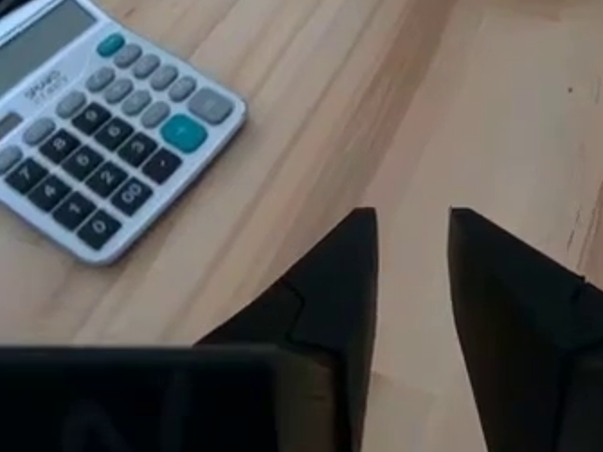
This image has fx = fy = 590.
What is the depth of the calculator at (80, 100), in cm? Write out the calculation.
True size ≈ 11.9 cm
Edge pixels: (2, 201), (133, 33)
Size in the image = √((133 − 2)² + (201 − 33)²) = 213 px
Distance from the camera = focal length × true size ÷ size in the image = 590 × 11.9 ÷ 213 = 33.0 cm
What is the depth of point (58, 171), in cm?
29.7
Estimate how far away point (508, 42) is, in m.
0.36
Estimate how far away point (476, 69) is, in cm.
34.9
